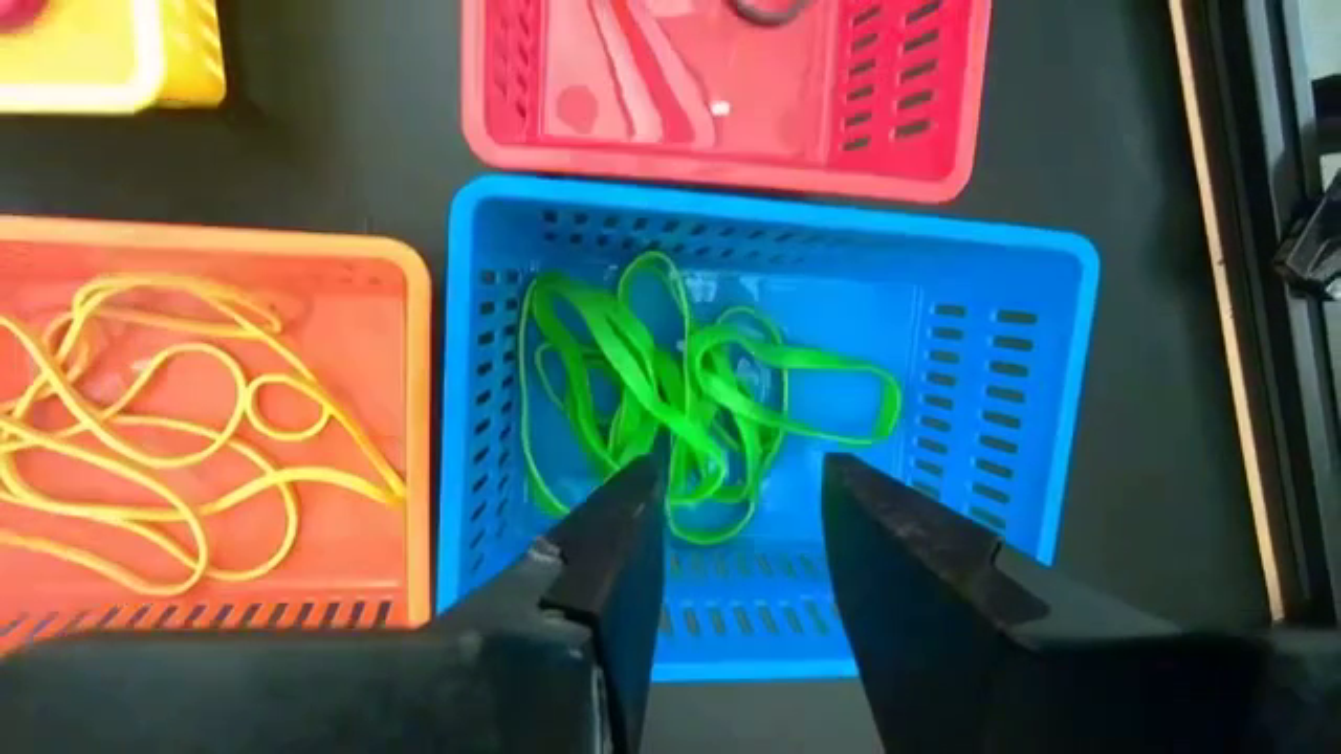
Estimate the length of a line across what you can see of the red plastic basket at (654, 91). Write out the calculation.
Physical span ~ 11.4 cm
Edge pixels: (464, 101), (979, 101)
Span in the image = 979 - 464 = 515 px
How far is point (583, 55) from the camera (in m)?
0.19
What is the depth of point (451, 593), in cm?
15.0
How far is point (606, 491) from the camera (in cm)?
9.0
